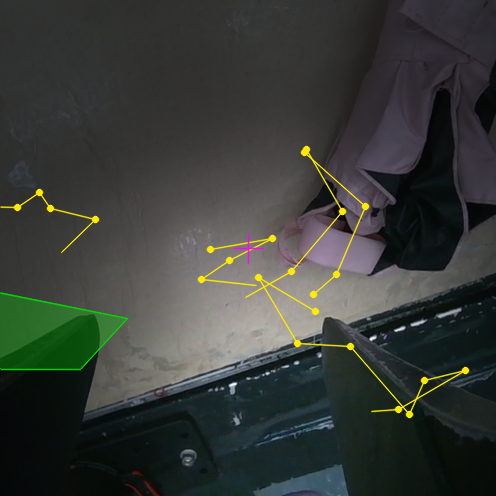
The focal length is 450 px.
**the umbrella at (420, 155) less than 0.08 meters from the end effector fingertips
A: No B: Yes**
A

